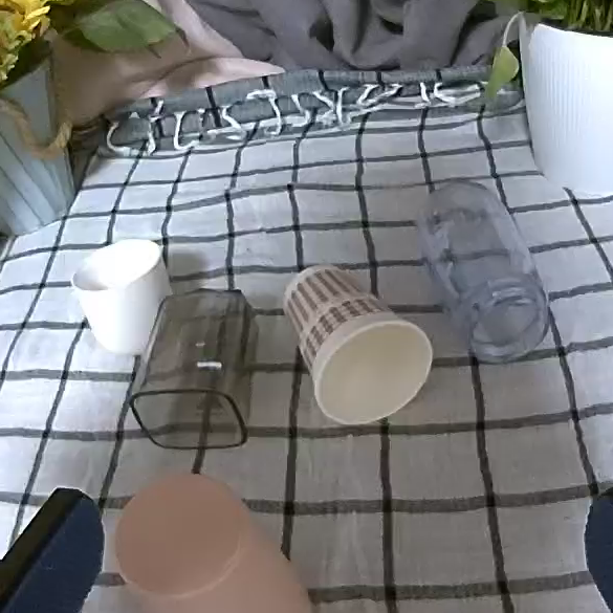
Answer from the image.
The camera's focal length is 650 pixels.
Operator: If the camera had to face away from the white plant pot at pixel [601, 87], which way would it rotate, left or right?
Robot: Left
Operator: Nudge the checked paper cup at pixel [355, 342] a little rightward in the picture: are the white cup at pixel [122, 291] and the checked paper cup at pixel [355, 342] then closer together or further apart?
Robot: Further apart
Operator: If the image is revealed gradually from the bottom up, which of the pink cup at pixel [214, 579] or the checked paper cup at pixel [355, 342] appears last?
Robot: The checked paper cup
